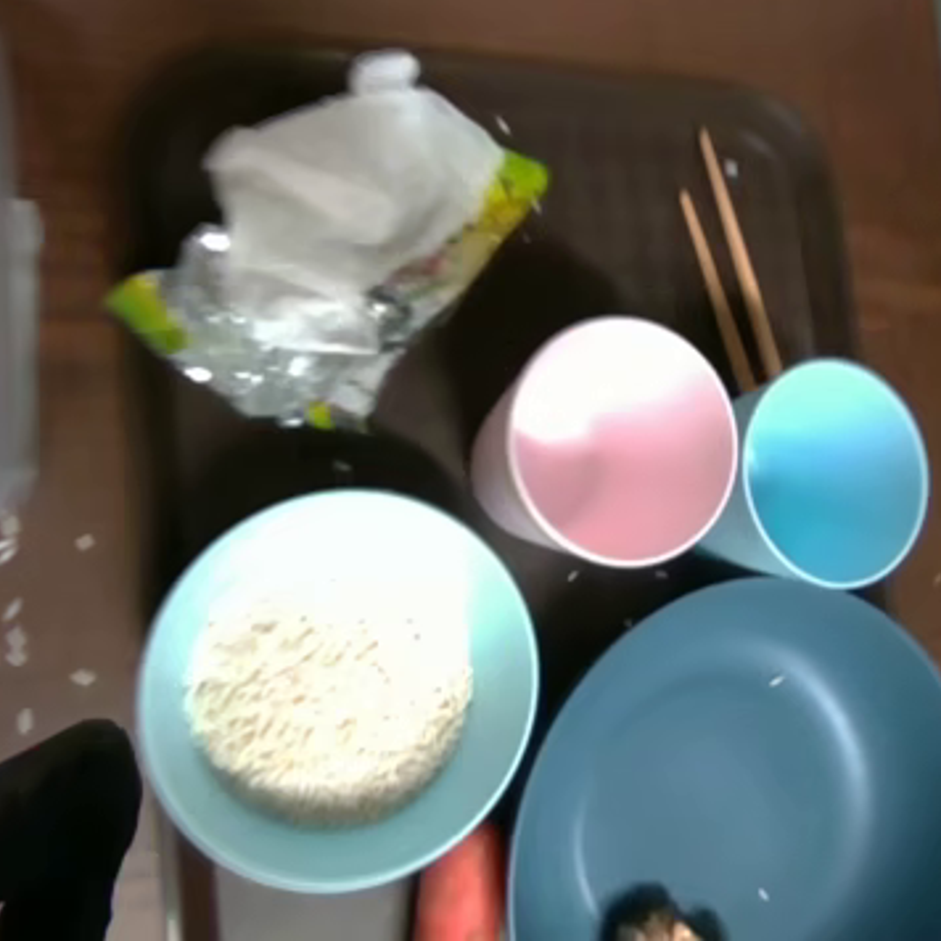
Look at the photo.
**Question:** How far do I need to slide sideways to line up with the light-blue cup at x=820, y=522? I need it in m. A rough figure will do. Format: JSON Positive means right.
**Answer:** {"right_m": 0.10}

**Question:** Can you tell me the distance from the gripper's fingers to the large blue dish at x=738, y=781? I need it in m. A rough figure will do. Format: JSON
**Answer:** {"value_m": 0.29}

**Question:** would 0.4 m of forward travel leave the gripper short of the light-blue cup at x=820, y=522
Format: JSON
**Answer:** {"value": false}

